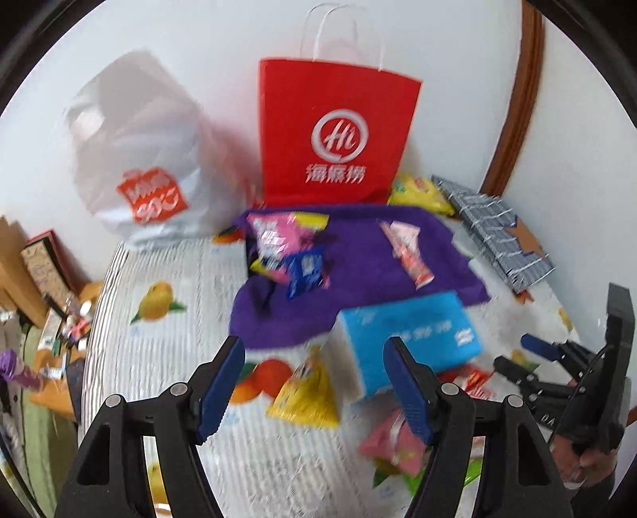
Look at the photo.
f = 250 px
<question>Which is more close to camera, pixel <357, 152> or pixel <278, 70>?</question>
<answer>pixel <278, 70></answer>
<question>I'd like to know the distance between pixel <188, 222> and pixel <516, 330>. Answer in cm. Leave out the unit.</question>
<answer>55.5</answer>
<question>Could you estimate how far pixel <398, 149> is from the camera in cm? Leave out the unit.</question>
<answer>34.4</answer>
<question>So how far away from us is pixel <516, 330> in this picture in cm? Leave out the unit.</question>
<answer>29.9</answer>
